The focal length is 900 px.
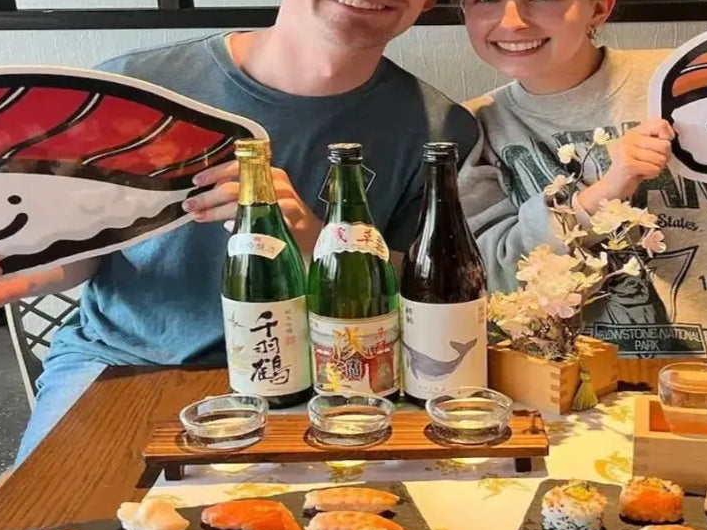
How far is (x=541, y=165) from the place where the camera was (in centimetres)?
136

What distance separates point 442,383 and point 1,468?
2.03 m

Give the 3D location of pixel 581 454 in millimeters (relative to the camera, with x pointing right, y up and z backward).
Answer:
(233, -194, -903)

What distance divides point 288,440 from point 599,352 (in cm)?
37

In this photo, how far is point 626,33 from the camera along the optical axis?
1.58 meters

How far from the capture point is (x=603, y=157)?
134 centimetres

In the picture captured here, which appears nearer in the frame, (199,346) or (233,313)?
(233,313)

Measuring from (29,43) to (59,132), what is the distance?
69 cm

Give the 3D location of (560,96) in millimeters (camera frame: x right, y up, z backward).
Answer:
(317, 258, -1351)

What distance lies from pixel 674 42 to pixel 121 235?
103 centimetres

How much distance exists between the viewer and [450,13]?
5.30ft

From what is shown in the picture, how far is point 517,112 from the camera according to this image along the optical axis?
140cm

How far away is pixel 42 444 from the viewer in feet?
3.32

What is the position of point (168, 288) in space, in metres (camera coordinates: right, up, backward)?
(-0.27, -0.03, -1.39)

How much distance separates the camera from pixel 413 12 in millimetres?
1308

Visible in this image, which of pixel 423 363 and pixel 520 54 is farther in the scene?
pixel 520 54

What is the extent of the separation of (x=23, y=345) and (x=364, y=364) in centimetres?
87

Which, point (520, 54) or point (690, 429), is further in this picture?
point (520, 54)

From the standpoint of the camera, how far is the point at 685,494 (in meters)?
0.82

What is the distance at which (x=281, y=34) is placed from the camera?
4.51ft

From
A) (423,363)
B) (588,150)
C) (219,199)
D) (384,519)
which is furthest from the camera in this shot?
(588,150)

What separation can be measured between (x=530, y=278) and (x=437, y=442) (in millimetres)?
204

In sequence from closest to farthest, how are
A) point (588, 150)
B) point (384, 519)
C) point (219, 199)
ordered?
point (384, 519)
point (219, 199)
point (588, 150)
